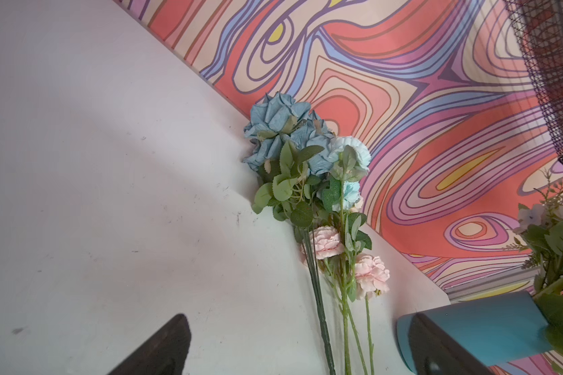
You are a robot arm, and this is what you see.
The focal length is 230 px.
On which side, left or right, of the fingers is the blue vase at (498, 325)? From what I can see, right.
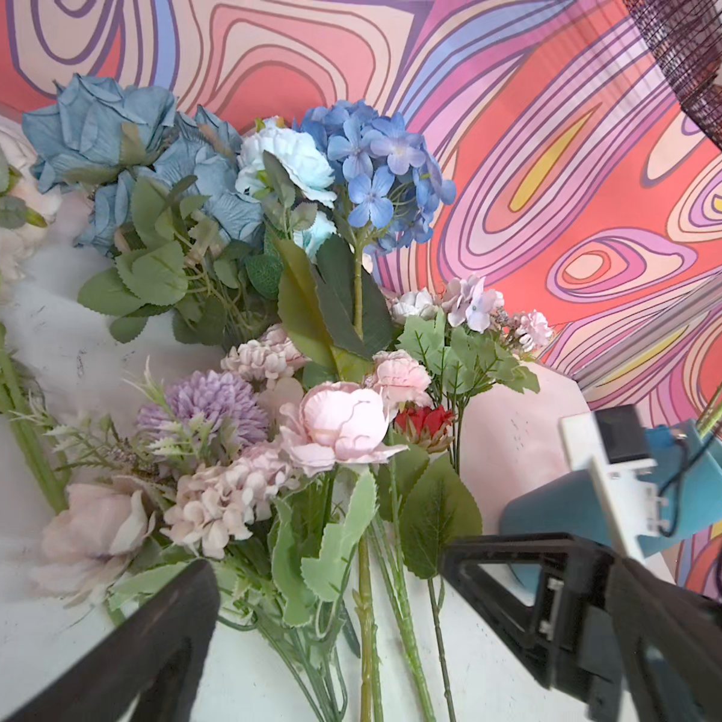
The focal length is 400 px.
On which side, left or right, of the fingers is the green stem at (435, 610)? From what I can see, right.
